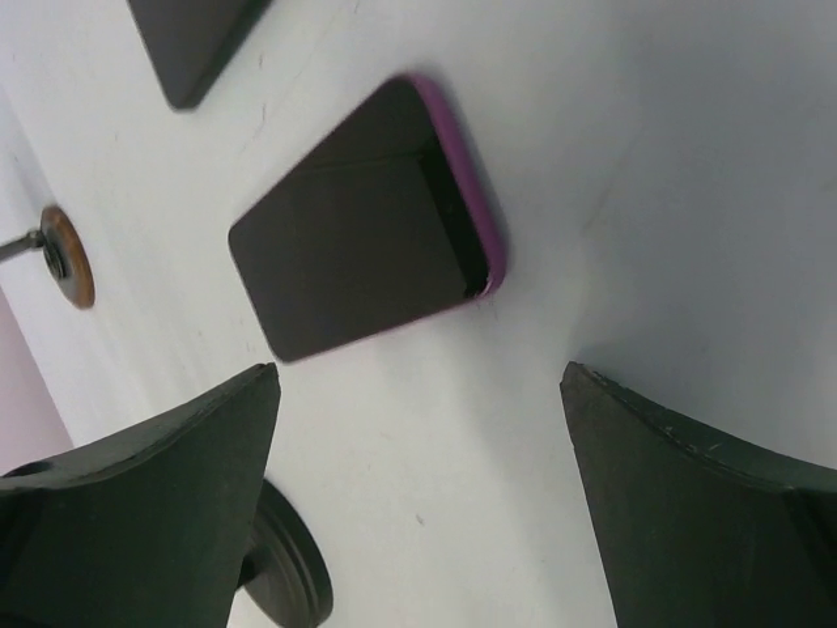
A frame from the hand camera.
gap between jaw tips and the phone at (375,238)?
approximately 0.052 metres

